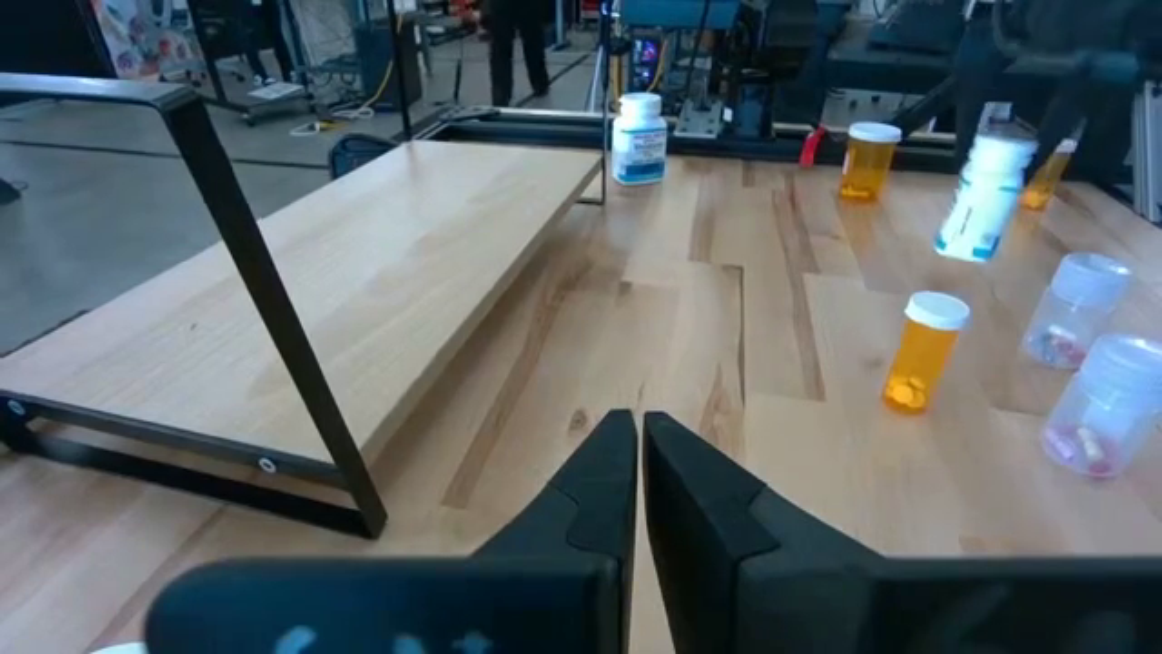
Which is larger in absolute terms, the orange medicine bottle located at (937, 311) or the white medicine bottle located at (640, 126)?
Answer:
the white medicine bottle
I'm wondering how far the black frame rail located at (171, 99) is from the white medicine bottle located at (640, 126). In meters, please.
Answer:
roughly 0.56 m
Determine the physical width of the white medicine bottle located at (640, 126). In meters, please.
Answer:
roughly 0.06 m
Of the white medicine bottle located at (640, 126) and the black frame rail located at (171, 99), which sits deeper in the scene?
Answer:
the white medicine bottle
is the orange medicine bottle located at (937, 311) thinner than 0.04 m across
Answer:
yes
